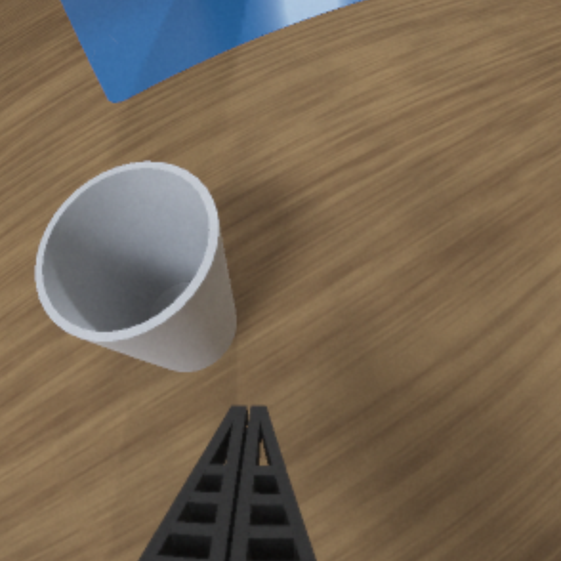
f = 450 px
Operator check: the cup left or right of TCP? Tell me briefly.
Answer:
Left, as far as I can tell.
Which way to point (128, 113) from the tool tip, left or right? Tell me briefly.
Answer:
Left, judging by the image.
how much the gripper must go left-right, up-down and front-back for touching point (94, 264) (inches)? Tell me briefly.
Answer:
2.7 inches left, 0.3 inches up and 2.9 inches forward in the gripper frame.
